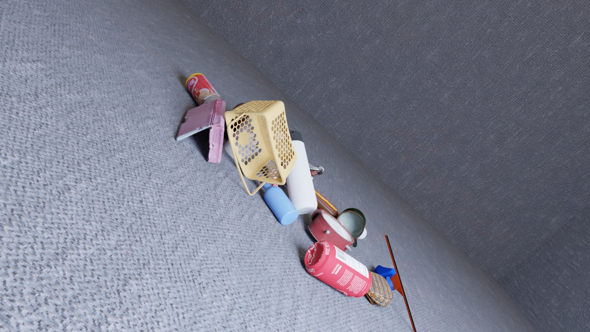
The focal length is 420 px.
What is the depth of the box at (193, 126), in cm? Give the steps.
Edge pixels: (215, 99), (215, 163)
Real span ≈ 15.2 cm
Span in pixels = 163 - 99 = 64 px
Depth = focal length × real span / span in pixels = 420 × 15.2 / 64 = 99.8 cm
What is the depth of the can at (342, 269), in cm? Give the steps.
Edge pixels: (307, 251), (369, 288)
Real span ≈ 15.1 cm
Span in pixels = √((369 - 307)² + (288 - 251)²) = 72 px
Depth = focal length × real span / span in pixels = 420 × 15.1 / 72 = 88.1 cm
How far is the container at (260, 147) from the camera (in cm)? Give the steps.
Edge pixels: (251, 100), (269, 183)
Real span ≈ 19.4 cm
Span in pixels = √((269 - 251)² + (183 - 100)²) = 85 px
Depth = focal length × real span / span in pixels = 420 × 19.4 / 85 = 95.9 cm
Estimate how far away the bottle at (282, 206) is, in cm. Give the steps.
Edge pixels: (265, 183), (292, 222)
Real span ≈ 11.2 cm
Span in pixels = √((292 - 265)² + (222 - 183)²) = 47 px
Depth = focal length × real span / span in pixels = 420 × 11.2 / 47 = 100.1 cm
